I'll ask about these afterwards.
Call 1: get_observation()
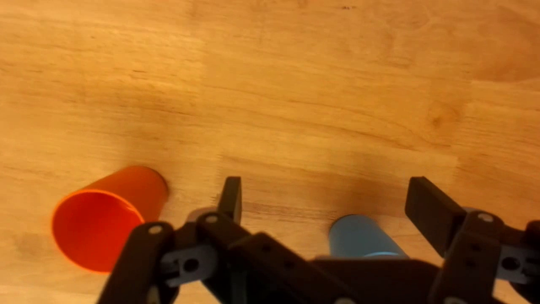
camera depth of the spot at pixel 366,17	11.0 in
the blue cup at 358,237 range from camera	11.5 in
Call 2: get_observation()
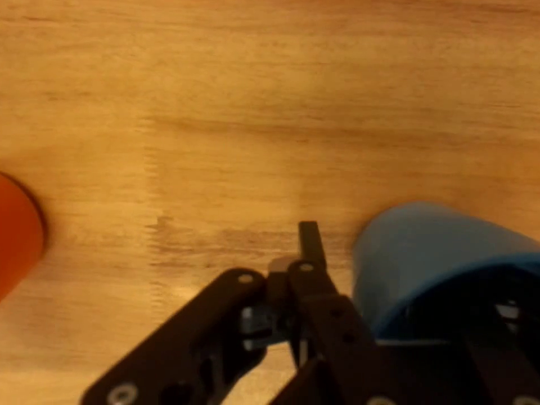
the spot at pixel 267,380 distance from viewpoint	8.5 in
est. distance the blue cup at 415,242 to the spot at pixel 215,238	3.7 in
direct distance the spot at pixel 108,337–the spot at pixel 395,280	6.2 in
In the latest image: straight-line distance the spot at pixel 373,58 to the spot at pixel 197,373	5.3 in
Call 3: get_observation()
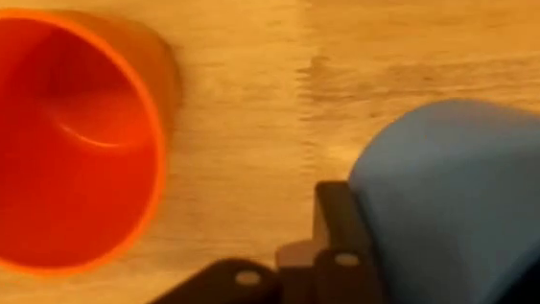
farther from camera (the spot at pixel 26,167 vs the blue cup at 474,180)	the spot at pixel 26,167
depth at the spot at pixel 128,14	10.6 in
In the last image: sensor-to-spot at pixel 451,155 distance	5.6 in
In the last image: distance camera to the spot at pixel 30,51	10.4 in
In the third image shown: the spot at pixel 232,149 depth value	11.2 in
